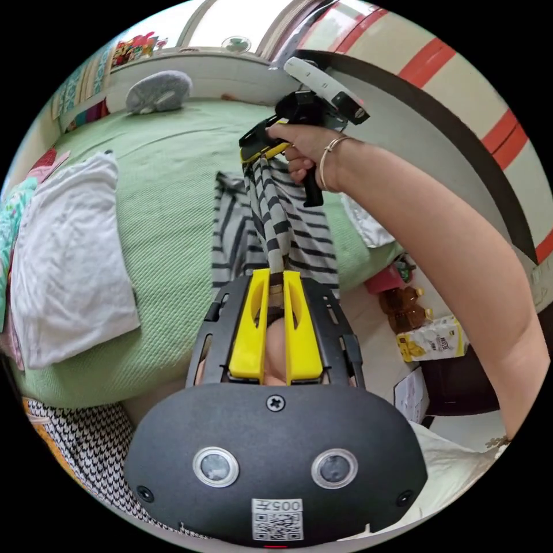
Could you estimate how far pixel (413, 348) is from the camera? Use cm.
86.9
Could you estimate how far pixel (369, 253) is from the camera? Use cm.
45.7
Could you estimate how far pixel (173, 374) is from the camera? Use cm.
20.7
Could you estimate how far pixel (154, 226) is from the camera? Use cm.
25.0
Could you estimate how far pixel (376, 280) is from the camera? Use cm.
96.2
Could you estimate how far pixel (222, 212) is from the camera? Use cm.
30.7
